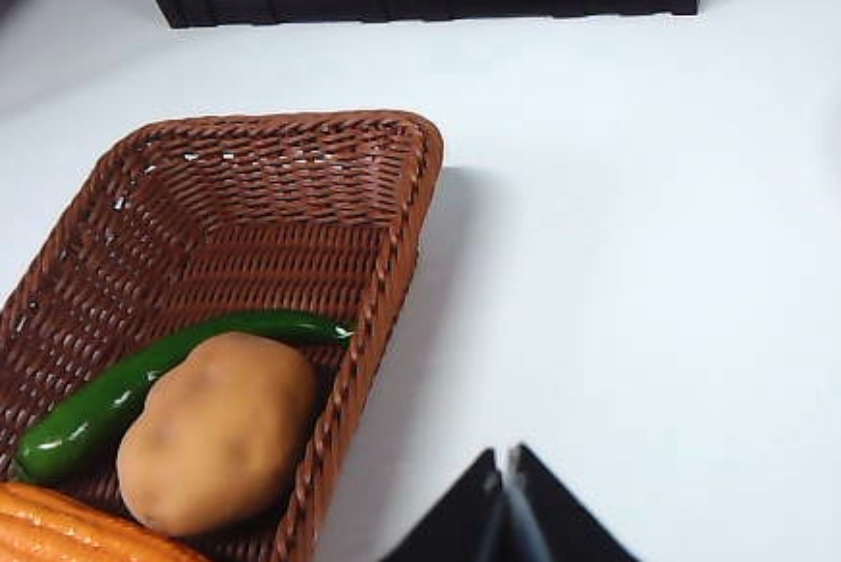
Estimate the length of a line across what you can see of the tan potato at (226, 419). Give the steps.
Physical span ≈ 8.3 cm
Edge pixels: (170, 533), (267, 338)
Apparent span = √((267 − 170)² + (533 − 338)²) = 218 px
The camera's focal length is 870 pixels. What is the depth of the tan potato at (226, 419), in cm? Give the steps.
Depth = focal length × physical span / apparent span = 870 × 8.3 / 218 = 33.1 cm
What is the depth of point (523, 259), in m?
0.452
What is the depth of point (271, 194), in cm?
47.6
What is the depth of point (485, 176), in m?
0.498
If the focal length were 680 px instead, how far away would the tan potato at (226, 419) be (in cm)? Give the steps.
Depth = focal length × physical span / apparent span = 680 × 8.3 / 218 = 25.9 cm
